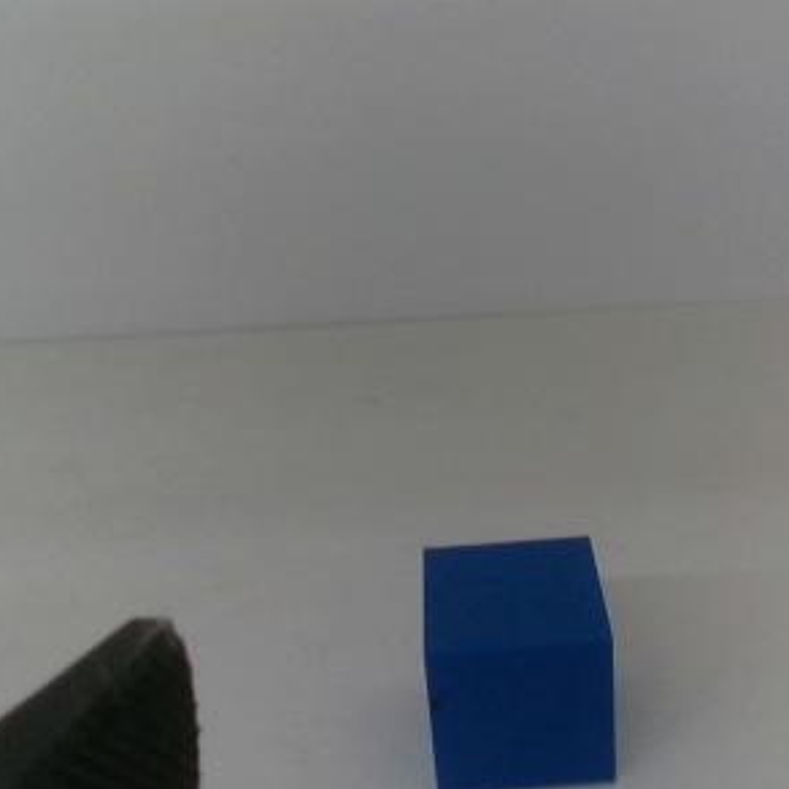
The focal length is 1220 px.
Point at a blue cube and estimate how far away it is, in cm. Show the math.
Position in the image: (517, 622)
Edge pixels: (509, 545), (530, 787)
Size in pixels = √((530 − 509)² + (787 − 545)²) = 243 px
Actual size ≈ 6.6 cm
Distance from the camera = focal length × actual size / size in pixels = 1220 × 6.6 / 243 = 33.1 cm
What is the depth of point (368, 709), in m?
0.371
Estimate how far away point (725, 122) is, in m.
0.620
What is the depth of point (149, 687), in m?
0.104
